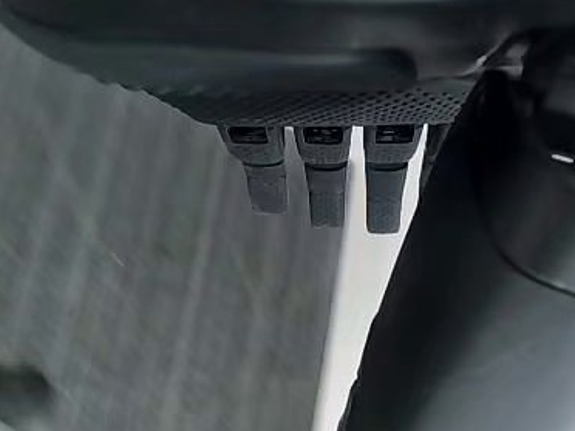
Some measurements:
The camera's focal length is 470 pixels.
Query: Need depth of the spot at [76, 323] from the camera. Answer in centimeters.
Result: It's 57.8 cm away.
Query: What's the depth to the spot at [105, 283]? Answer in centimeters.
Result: It's about 59.7 cm away.
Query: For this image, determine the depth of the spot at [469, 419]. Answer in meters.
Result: It's about 0.059 m away.
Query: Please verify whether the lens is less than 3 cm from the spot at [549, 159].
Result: no
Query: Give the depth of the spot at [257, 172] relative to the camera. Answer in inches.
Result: Around 6.5 in.
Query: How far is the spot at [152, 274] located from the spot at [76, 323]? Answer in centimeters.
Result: Around 9.7 cm, point to point.
